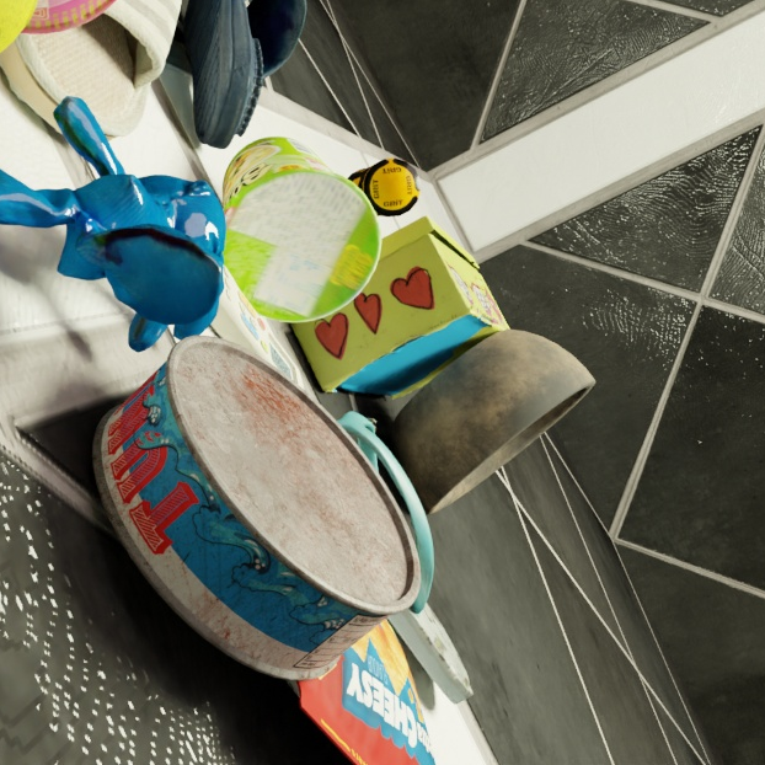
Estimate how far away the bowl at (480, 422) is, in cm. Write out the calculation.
Opposite edges: (408, 476), (566, 349)
Physical size ≈ 15.4 cm
Size in the image = √((566 - 408)² + (476 - 349)²) = 203 px
Focal length ≈ 1130 px
Distance = focal length × physical size / size in the image = 1130 × 15.4 / 203 = 85.7 cm
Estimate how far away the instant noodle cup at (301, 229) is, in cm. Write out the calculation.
Opposite edges: (285, 137), (285, 323)
Physical size ≈ 11.6 cm
Size in the image = 323 - 137 = 186 px
Distance = focal length × physical size / size in the image = 1130 × 11.6 / 186 = 70.5 cm
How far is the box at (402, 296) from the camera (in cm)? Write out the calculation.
Opposite edges: (312, 374), (478, 266)
Physical size ≈ 14.8 cm
Size in the image = √((478 - 312)² + (374 - 266)²) = 198 px
Distance = focal length × physical size / size in the image = 1130 × 14.8 / 198 = 84.5 cm
